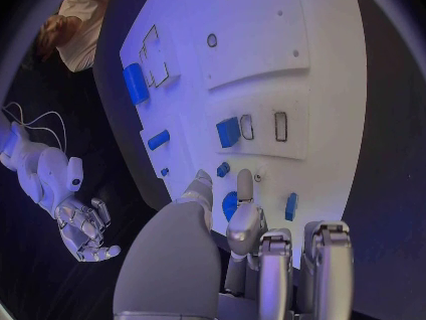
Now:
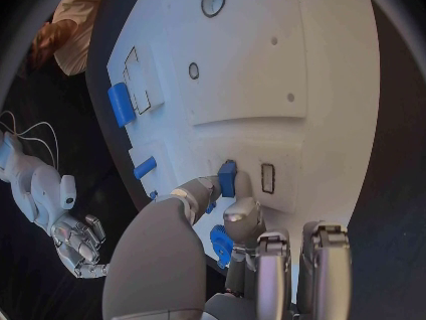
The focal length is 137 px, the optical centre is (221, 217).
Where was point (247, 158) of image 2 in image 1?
[261, 110]
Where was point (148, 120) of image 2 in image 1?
[162, 95]
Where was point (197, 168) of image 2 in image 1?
[212, 132]
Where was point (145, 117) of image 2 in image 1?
[160, 92]
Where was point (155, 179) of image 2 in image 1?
[167, 154]
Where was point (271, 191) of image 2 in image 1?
[284, 139]
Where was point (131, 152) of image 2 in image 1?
[142, 133]
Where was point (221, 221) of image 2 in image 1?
[235, 188]
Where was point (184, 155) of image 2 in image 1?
[198, 122]
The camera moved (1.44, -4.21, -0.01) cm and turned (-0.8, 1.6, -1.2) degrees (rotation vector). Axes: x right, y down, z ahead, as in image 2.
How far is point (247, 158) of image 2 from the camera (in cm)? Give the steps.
In image 1: (261, 110)
Lens distortion: too large to triangulate
Depth by eye ≈ 11.4 cm
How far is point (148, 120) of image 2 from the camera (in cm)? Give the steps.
In image 1: (162, 95)
Lens distortion: too large to triangulate
Depth by eye ≈ 16.7 cm
